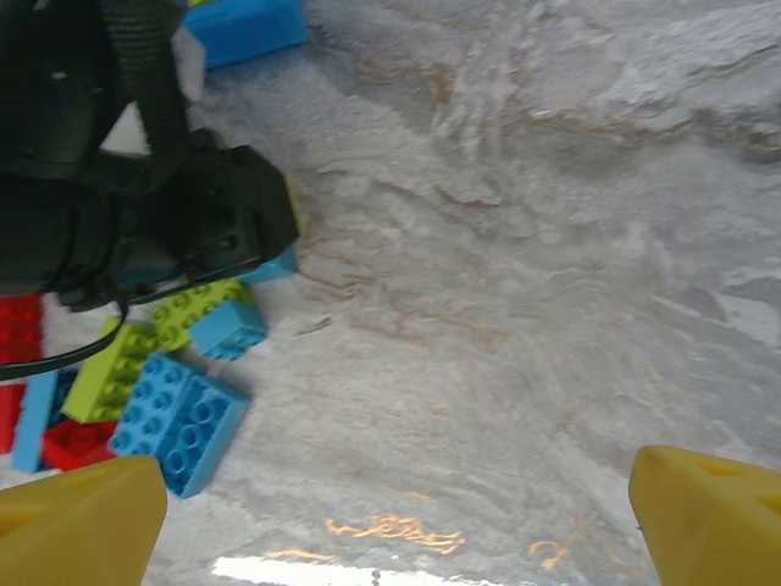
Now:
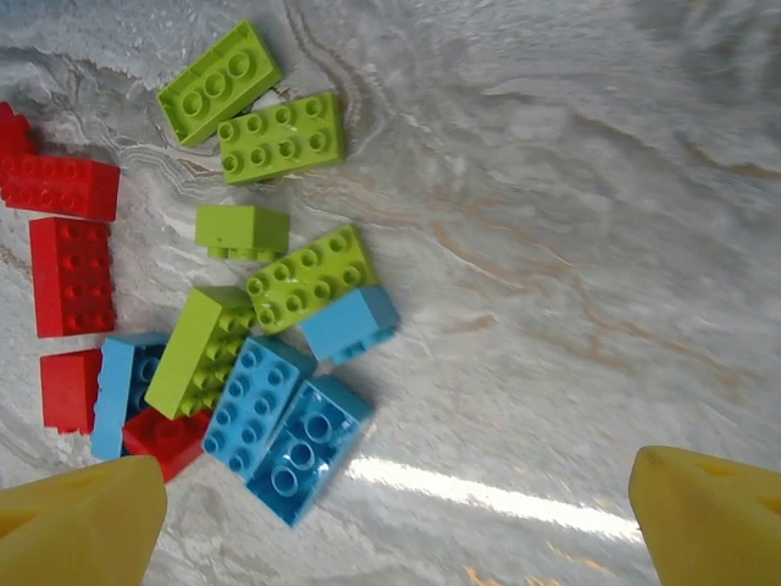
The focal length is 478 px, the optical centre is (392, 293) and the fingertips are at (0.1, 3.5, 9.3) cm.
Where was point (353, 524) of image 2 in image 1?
[236, 501]
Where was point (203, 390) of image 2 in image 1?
[113, 400]
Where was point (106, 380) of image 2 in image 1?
[30, 401]
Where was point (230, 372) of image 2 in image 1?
[136, 381]
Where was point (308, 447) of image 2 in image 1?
[193, 429]
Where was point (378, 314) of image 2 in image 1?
[245, 317]
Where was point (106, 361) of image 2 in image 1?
[30, 389]
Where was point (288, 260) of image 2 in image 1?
[185, 294]
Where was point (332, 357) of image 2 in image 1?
[210, 351]
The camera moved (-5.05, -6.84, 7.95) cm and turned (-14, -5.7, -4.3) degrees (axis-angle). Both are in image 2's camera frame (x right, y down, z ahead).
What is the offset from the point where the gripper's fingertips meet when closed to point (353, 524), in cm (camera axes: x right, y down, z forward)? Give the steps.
In image 1: (236, 501)
Lens distortion: small
Without the rotation = (236, 501) rotated by (14, 5.7, 4.3) degrees = (286, 360)
Parallax in y = 360 - 524 = -164 px
Pixels from centre = 360 - 293 = 67 px
Depth = (focal length * move down - pixels from centre * move ahead) / parallax = (478 * (-6.84) - 67 * 7.95) / (-164) = (-3269.52 - 532.65) / (-164) = -3802.17 / (-164) = 23.2 cm
Right of the camera = (x - centre x) * depth / focal length = (353 - 392) * 23.2 / 478 = -1.9 cm
Down from the camera = (y - centre y) * depth / focal length = (524 - 293) * 23.2 / 478 = 11.2 cm
Offset = (right, down, depth) - fingertips = (-1.9, 11.2, 23.2) - (0.1, 3.5, 9.3) = (-2.0, 7.7, 13.9) cm
Between the fingers? no
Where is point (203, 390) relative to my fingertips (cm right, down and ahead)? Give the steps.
In image 1: (113, 400)
Lens distortion: small
Without the rotation = (113, 400) rotated by (14, 5.7, 4.3) degrees = (175, 261)
Parallax in y = 261 - 390 = -129 px
Pixels from centre = 261 - 293 = -32 px
Depth = (focal length * move down - pixels from centre * move ahead) / parallax = (478 * (-6.84) - (-32) * 7.95) / (-129) = (-3269.52 - (-254.4)) / (-129) = -3015.12 / (-129) = 23.4 cm
Right of the camera = (x - centre x) * depth / focal length = (203 - 392) * 23.4 / 478 = -9.3 cm
Down from the camera = (y - centre y) * depth / focal length = (390 - 293) * 23.4 / 478 = 4.7 cm
Offset = (right, down, depth) - fingertips = (-9.3, 4.7, 23.4) - (0.1, 3.5, 9.3) = (-9.4, 1.2, 14.1) cm
Between the fingers? no
